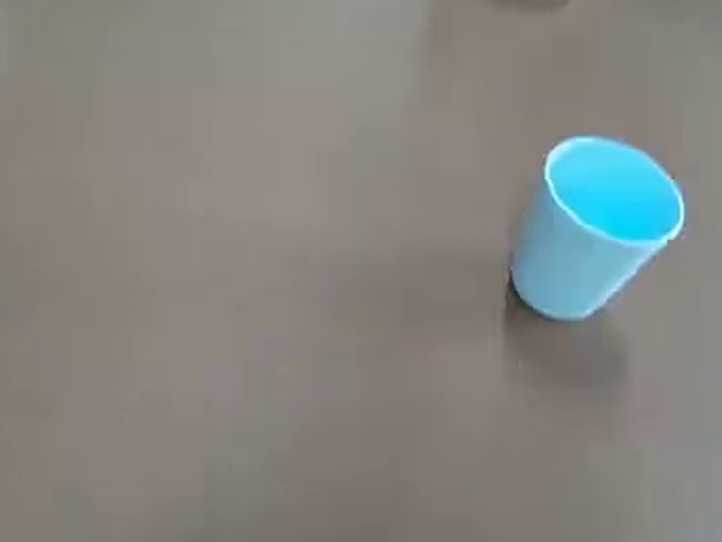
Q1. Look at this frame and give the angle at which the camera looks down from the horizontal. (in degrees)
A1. 51

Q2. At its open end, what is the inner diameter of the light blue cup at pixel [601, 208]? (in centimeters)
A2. 7

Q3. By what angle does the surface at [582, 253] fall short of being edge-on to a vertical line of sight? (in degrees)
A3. 6

